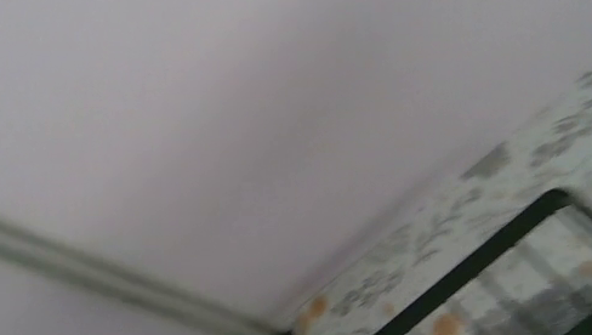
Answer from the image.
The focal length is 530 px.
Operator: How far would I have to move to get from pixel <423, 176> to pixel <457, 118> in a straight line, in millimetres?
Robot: About 76 millimetres
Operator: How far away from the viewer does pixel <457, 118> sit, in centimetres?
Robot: About 56.1 centimetres
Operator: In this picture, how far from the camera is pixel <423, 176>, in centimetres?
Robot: About 60.0 centimetres
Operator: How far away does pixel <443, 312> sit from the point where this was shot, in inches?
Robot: About 21.4 inches
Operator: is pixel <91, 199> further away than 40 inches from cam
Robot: No
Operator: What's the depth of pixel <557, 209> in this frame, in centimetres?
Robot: About 26.7 centimetres
